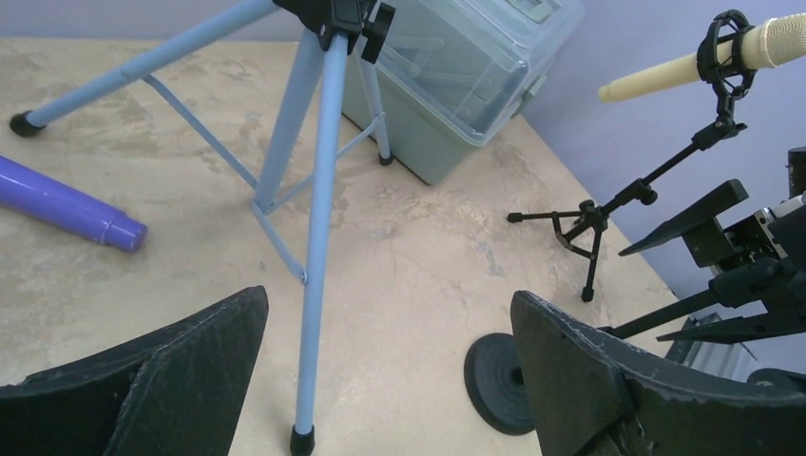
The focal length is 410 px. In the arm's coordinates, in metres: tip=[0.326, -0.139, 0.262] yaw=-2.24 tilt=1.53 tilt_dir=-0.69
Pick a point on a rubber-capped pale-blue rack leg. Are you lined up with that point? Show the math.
Rubber-capped pale-blue rack leg: pixel (124, 75)
Where the gripper would land, going straight down: (265, 441)
Offset right in the image ≈ -0.171 m
Offset up in the image ≈ 0.203 m
Image right, in the arm's axes = (cos(yaw), sin(yaw)) = (cos(-2.24), sin(-2.24)) = (-0.620, -0.784)
Image up, in the arm's axes = (-sin(yaw), cos(yaw)) = (0.784, -0.620)
Move = offset right × image right + offset up × image up = -0.171 × (-0.620, -0.784) + 0.203 × (0.784, -0.620) = (0.265, 0.008) m
Target = tip + move = (0.326, -0.139) + (0.265, 0.008) = (0.591, -0.131) m
Distance to move = √(0.265² + 0.008²) = 0.265 m
Lined up (within 0.02 m)? 0.265 ≥ 0.02, so no
